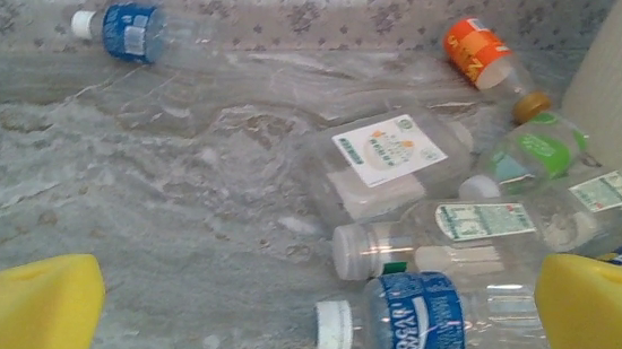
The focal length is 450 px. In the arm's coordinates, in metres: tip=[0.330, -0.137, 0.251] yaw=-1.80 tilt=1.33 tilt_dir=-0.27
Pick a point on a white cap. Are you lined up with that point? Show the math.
White cap: at (335, 332)
Where the gripper would land, going straight down: below the image
Gap right in the image ≈ 0.040 m
Gap up in the image ≈ 0.076 m
Image right, in the arm's axes = (cos(yaw), sin(yaw)) = (cos(-1.80), sin(-1.80)) = (-0.227, -0.974)
Image up, in the arm's axes = (-sin(yaw), cos(yaw)) = (0.974, -0.227)
Move = gap right · image right + gap up · image up = 0.040 · (-0.227, -0.974) + 0.076 · (0.974, -0.227) = (0.065, -0.056) m
New position = tip + move = (0.330, -0.137) + (0.065, -0.056) = (0.395, -0.193) m
Length of the move = √(0.065² + (-0.056)²) = 0.086 m
Lined up (within 0.02 m)? 0.086 ≥ 0.02, so no
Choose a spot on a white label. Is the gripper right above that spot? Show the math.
White label: at (386, 151)
Where the gripper would land, going straight down: below the image
Gap right in the image ≈ 0.087 m
Gap up in the image ≈ 0.229 m
Image right, in the arm's axes = (cos(yaw), sin(yaw)) = (cos(-1.80), sin(-1.80)) = (-0.227, -0.974)
Image up, in the arm's axes = (-sin(yaw), cos(yaw)) = (0.974, -0.227)
Move = gap right · image right + gap up · image up = 0.087 · (-0.227, -0.974) + 0.229 · (0.974, -0.227) = (0.203, -0.137) m
New position = tip + move = (0.330, -0.137) + (0.203, -0.137) = (0.533, -0.274) m
Length of the move = √(0.203² + (-0.137)²) = 0.245 m
Lined up (within 0.02 m)? 0.245 ≥ 0.02, so no
